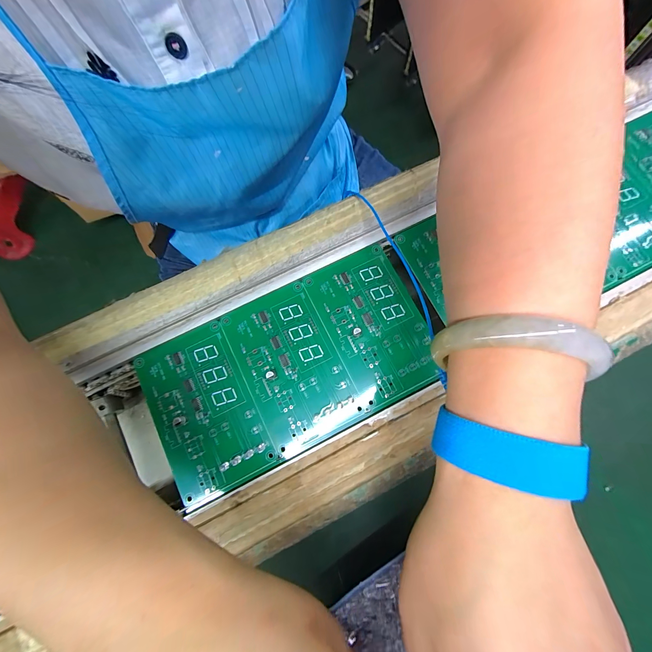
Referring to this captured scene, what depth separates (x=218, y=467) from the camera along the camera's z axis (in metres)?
0.206

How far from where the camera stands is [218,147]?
20.3cm

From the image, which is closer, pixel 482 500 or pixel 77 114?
pixel 482 500

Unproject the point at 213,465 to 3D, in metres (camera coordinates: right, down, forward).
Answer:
(-0.085, 0.105, 0.207)

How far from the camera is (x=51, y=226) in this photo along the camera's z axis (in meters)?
0.878

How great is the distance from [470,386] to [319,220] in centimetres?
17.6

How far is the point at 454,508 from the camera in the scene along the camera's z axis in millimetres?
110

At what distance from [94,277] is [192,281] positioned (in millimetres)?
968

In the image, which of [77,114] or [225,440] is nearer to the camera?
[77,114]

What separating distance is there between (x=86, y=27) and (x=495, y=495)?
0.937ft

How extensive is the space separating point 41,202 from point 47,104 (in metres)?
1.088

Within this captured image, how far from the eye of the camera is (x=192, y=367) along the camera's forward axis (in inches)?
8.69

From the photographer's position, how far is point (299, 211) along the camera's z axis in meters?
0.352

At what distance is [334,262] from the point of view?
0.774 ft

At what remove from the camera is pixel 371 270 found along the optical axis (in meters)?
0.236

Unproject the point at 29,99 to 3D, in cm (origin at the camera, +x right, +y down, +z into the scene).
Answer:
(-16.0, -12.2, 14.9)

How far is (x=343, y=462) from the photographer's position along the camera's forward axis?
0.198m

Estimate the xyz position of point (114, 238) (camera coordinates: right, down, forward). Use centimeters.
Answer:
(-80.6, -33.2, 104.8)

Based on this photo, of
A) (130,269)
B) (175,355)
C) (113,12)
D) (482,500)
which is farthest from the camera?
(130,269)

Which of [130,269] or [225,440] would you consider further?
[130,269]

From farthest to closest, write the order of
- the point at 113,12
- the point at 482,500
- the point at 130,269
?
the point at 130,269, the point at 113,12, the point at 482,500

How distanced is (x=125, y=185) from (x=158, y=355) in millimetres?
128

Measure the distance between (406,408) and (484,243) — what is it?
0.129m
